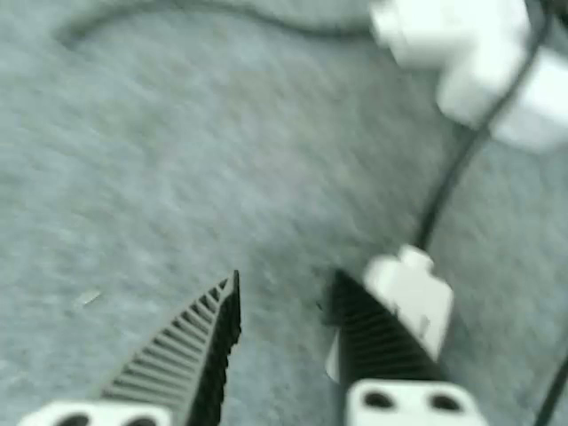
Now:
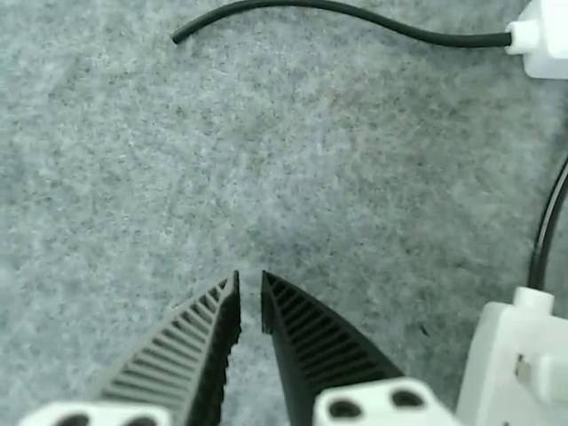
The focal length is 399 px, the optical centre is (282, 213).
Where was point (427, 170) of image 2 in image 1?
[313, 156]
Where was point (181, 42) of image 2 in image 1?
[70, 44]
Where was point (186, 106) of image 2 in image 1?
[79, 106]
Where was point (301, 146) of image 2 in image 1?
[193, 140]
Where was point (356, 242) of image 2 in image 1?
[250, 227]
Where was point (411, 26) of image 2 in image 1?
[292, 24]
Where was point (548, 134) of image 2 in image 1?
[422, 118]
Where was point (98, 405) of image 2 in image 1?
on the gripper
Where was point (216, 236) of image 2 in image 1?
[115, 230]
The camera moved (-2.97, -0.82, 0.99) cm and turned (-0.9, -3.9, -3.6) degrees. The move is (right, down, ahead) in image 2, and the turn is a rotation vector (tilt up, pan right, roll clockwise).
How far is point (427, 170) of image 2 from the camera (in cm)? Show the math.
Match in image 1: (313, 156)
Lens distortion: small
Corrected for the turn = (313, 156) rotated by (0.9, 3.9, 3.6) degrees = (344, 152)
Disparity in x = 344 − 427 = -83 px
Pixels from centre = 344 − 282 = 62 px
Depth = (focal length × move right − pixels from centre × move ahead) / disparity = (399 × (-2.97) − 62 × 0.99) / (-83) = (-1185.03 − 61.38) / (-83) = -1246.41 / (-83) = 15.0 cm
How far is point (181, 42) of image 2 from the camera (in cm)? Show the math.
Match in image 1: (70, 44)
Lens distortion: small
Corrected for the turn = (70, 44) rotated by (0.9, 3.9, 3.6) degrees = (113, 30)
Disparity in x = 113 − 181 = -68 px
Pixels from centre = 113 − 282 = -169 px
Depth = (focal length × move right − pixels from centre × move ahead) / disparity = (399 × (-2.97) − (-169) × 0.99) / (-68) = (-1185.03 − (-167.31)) / (-68) = -1017.72 / (-68) = 15.0 cm
